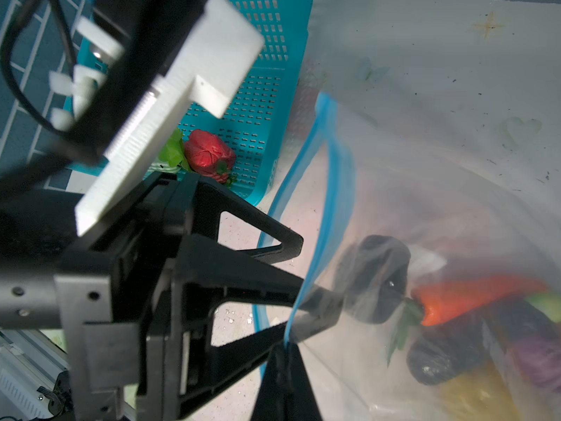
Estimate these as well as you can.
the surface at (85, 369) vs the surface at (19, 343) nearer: The surface at (85, 369)
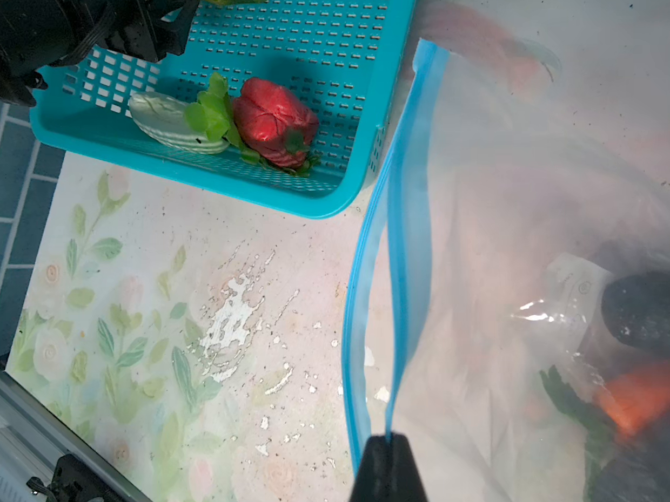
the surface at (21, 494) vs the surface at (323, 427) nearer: The surface at (323, 427)
